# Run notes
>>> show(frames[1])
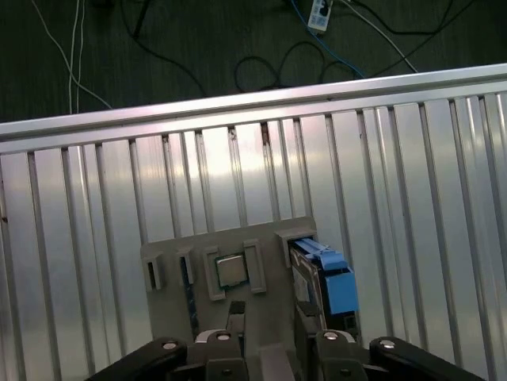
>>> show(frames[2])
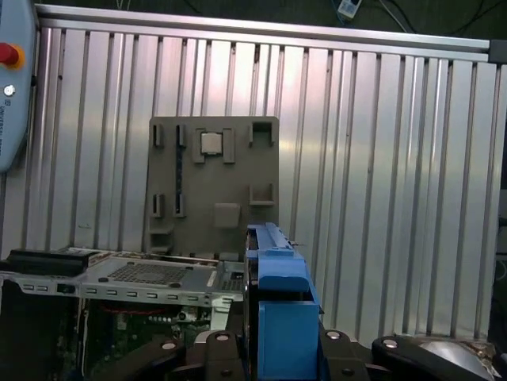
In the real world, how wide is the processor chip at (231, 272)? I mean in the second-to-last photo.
It's about 32 millimetres across.
